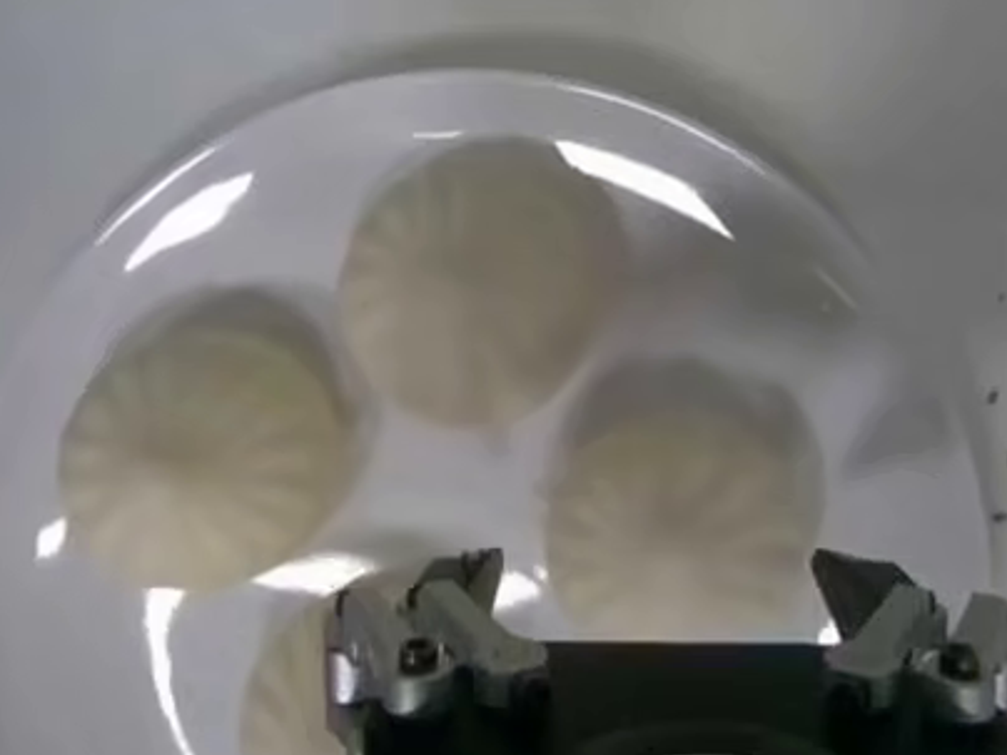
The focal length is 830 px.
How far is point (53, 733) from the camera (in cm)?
25.3
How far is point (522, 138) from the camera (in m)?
0.25
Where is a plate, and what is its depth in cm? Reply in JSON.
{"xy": [118, 235], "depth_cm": 24.9}
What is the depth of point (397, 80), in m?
0.25
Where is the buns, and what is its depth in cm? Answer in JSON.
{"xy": [477, 272], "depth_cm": 23.0}
